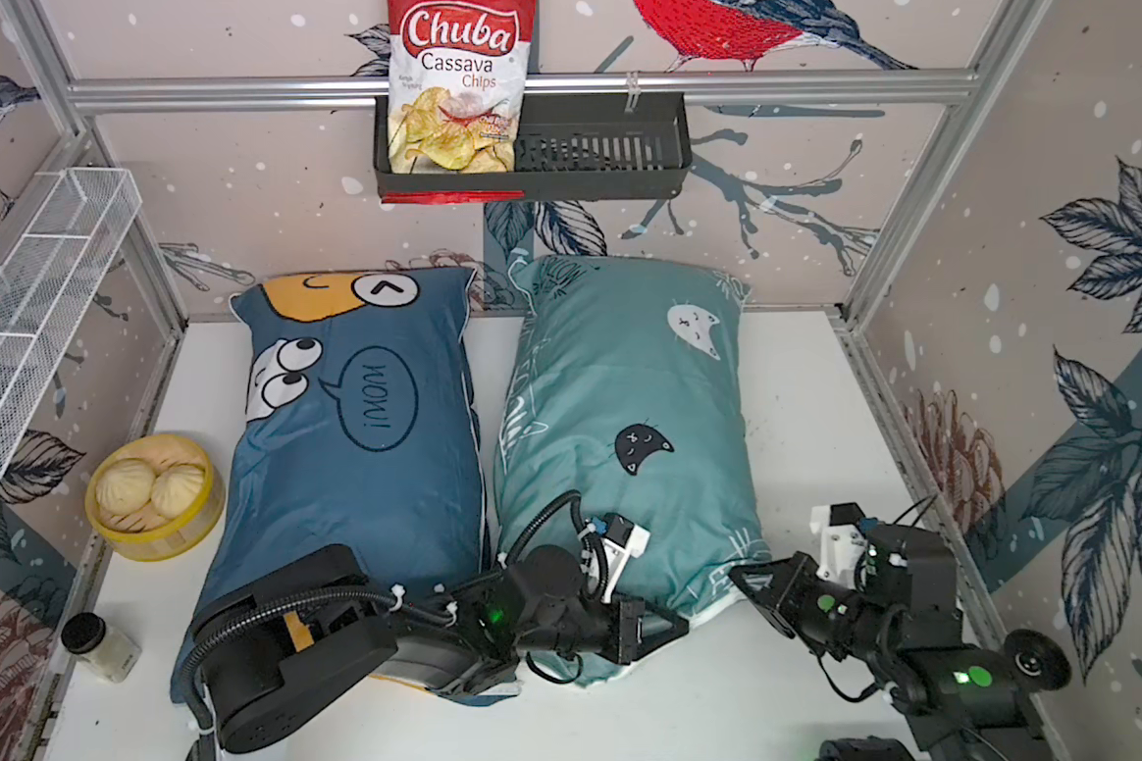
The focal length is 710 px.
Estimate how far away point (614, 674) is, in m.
0.825
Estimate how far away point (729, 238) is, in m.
1.176
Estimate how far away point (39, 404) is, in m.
0.727
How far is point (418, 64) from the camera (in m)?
0.857
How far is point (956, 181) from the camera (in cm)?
103.3
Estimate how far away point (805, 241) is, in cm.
117.7
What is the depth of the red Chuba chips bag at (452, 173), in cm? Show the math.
Endpoints: (388, 171), (516, 175)
Physical span ~ 16.4 cm
Apparent span = sqrt((516 - 388)**2 + (175 - 171)**2) = 128 px
Depth = focal length * physical span / apparent span = 710 * 16.4 / 128 = 91.0 cm
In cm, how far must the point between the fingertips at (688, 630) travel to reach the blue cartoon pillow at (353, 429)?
45.5
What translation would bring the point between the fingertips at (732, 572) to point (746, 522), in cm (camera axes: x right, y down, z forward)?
4.1, -4.0, 7.0
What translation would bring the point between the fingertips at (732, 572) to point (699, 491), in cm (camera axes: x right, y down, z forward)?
-1.7, -7.8, 6.2
